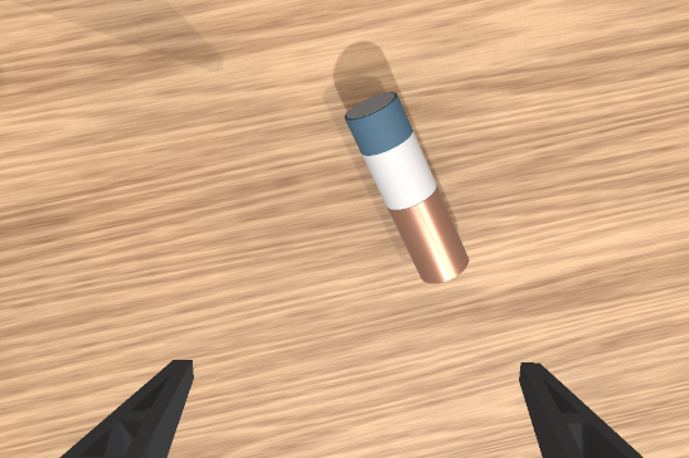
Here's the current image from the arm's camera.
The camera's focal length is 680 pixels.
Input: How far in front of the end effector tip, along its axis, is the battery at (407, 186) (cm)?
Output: 9.5cm.
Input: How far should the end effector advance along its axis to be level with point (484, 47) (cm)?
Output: 11.5cm.
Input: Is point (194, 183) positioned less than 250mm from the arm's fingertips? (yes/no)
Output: Yes.
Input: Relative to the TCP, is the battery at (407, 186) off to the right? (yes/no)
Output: Yes.
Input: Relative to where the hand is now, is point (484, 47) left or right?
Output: Right.
